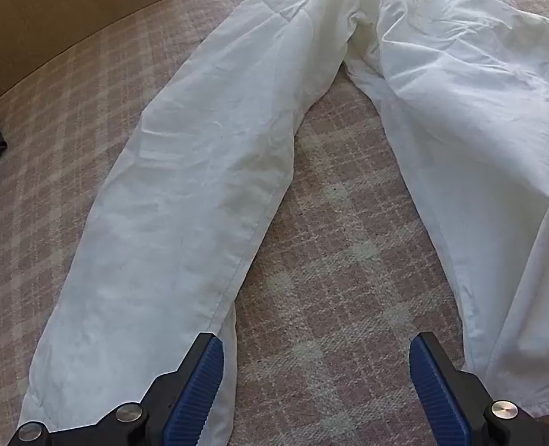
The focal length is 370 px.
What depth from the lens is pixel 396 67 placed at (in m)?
0.189

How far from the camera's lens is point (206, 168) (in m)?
0.205

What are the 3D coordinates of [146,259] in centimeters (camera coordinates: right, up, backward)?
(-7.0, -1.9, -19.0)

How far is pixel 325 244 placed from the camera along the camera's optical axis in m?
0.191

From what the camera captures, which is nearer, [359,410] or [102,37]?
[359,410]

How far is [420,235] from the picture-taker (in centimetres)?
18.2

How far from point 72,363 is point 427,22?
0.316m

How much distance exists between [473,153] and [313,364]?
4.94 inches

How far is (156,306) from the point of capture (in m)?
0.172

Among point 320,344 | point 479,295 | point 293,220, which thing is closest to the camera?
point 479,295

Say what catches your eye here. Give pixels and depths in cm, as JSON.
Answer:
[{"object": "long sleeve", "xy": [181, 207], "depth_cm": 20.1}]

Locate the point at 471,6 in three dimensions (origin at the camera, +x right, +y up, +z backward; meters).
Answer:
(0.147, 0.174, -0.217)

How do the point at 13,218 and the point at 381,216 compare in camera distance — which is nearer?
the point at 381,216

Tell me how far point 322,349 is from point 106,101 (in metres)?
0.275

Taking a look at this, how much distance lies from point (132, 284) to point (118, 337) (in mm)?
29

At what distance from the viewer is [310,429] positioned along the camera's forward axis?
0.148m

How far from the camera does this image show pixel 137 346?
0.539ft

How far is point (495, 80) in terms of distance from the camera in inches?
6.24
